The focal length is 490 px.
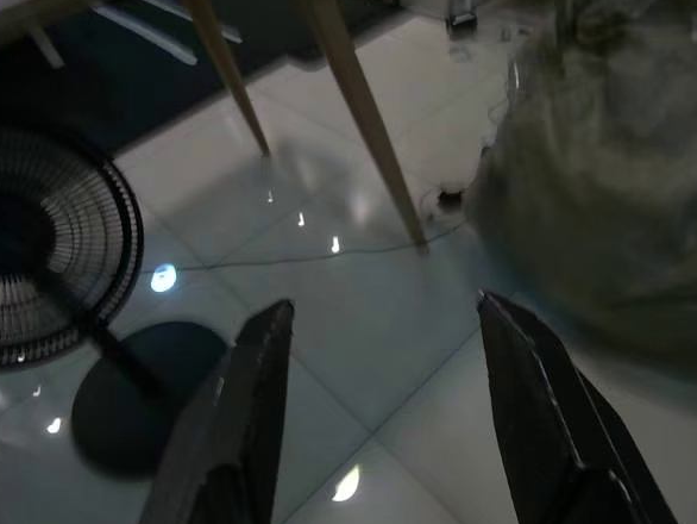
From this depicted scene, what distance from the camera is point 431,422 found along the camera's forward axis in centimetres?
84.9

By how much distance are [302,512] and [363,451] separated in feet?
0.446

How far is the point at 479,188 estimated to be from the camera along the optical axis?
0.913m

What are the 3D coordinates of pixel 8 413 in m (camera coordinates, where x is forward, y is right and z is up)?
(0.980, -0.684, -0.306)

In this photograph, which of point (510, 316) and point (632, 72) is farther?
point (632, 72)

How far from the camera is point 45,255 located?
650 mm

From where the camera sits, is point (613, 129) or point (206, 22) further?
point (206, 22)

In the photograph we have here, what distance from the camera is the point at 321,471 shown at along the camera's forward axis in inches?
32.59

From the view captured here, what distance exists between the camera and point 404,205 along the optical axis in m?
0.984

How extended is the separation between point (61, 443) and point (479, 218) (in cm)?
90.3

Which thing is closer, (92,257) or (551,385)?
(551,385)

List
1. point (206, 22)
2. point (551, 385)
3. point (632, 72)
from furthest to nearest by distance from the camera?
1. point (206, 22)
2. point (632, 72)
3. point (551, 385)

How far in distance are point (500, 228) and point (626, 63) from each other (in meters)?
0.317

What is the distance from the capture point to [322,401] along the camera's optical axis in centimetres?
90.2

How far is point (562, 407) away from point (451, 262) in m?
1.001

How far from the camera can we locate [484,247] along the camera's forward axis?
1064mm

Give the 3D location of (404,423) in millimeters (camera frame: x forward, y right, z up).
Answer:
(856, 99, -283)

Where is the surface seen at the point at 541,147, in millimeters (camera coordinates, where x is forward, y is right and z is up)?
(704, 282, 168)

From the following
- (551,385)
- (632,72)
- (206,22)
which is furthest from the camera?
(206,22)

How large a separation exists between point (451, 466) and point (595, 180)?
497 millimetres

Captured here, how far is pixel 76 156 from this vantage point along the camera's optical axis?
2.122 feet

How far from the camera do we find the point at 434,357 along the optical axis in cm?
92.1

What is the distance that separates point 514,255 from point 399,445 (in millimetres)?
386
